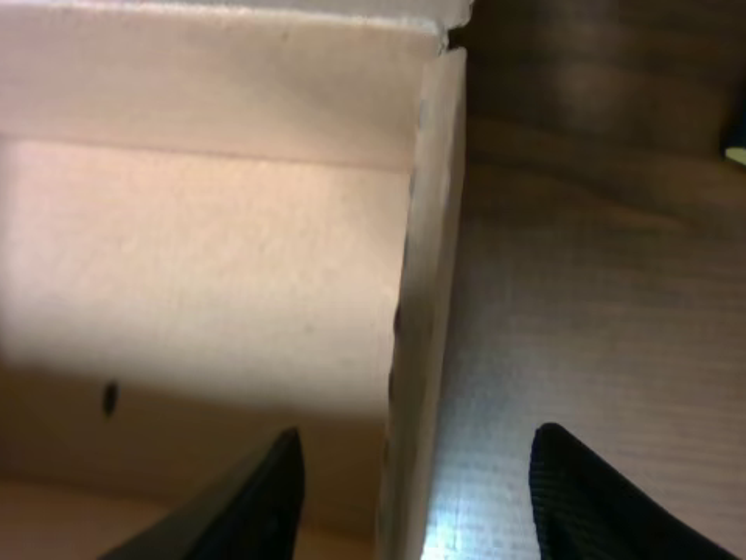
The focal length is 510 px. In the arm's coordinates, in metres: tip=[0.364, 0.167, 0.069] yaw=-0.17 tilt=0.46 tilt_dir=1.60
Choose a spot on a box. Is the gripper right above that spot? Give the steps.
Box: pixel (193, 154)
Going straight down, the gripper lands at: (413, 463)
Error right in the picture ≈ -0.088 m
Error up in the picture ≈ 0.081 m
Picture right, in the arm's axes = (cos(yaw), sin(yaw)) = (cos(-0.17), sin(-0.17)) = (0.986, -0.169)
Picture up, in the arm's axes = (-sin(yaw), cos(yaw)) = (0.169, 0.986)
Move = error right × picture right + error up × picture up = -0.088 × (0.986, -0.169) + 0.081 × (0.169, 0.986) = (-0.073, 0.095) m
Target = tip + move = (0.364, 0.167) + (-0.073, 0.095) = (0.291, 0.262) m
Distance to move = √((-0.073)² + 0.095²) = 0.120 m
Lined up (within 0.02 m)? 0.120 ≥ 0.02, so no
